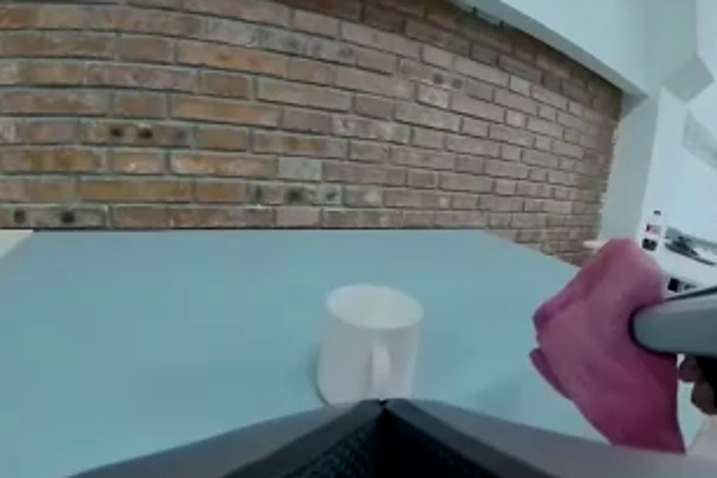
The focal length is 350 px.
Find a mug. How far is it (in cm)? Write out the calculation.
Pixel: (371, 343)
Opposite edges: (319, 340), (417, 352)
Apparent size = sqrt((417 - 319)**2 + (352 - 340)**2) = 99 px
True size ~ 8.1 cm
Depth = focal length * true size / apparent size = 350 * 8.1 / 99 = 28.6 cm
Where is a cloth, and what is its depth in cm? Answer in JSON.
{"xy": [610, 347], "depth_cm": 17.5}
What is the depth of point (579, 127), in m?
1.290
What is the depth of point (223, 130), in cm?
72.1
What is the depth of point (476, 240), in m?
0.972
